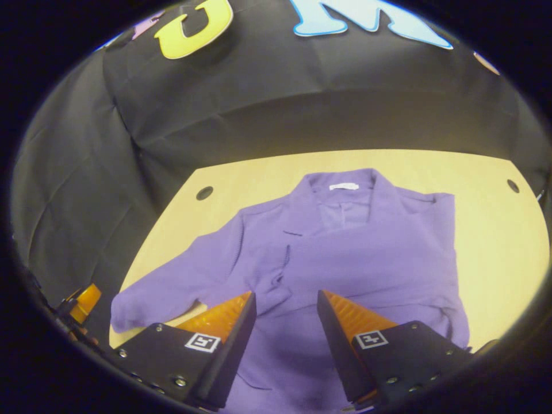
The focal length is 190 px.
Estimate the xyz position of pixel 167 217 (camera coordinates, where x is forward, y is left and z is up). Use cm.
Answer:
(47.5, 32.1, -3.1)

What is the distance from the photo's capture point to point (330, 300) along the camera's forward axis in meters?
0.12

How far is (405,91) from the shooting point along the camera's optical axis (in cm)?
24.5

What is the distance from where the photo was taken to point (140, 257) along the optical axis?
0.38 meters

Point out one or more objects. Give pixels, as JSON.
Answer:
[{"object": "bench", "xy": [498, 229]}]

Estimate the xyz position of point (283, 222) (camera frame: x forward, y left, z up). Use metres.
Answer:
(0.325, -0.014, -0.032)

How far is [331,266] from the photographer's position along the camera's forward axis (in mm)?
225

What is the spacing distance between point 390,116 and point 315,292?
43.3 centimetres

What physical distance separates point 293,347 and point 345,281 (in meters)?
0.12

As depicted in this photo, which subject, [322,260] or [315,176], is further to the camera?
[315,176]

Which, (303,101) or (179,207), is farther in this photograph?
(179,207)

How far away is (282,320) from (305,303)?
1.74 inches

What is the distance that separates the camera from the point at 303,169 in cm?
43.5

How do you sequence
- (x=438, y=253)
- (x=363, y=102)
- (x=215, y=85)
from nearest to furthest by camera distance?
(x=438, y=253) → (x=363, y=102) → (x=215, y=85)

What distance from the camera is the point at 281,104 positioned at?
37.9 centimetres

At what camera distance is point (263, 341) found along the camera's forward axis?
0.577ft

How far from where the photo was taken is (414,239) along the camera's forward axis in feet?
0.67

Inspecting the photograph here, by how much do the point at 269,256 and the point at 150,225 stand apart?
2.930ft
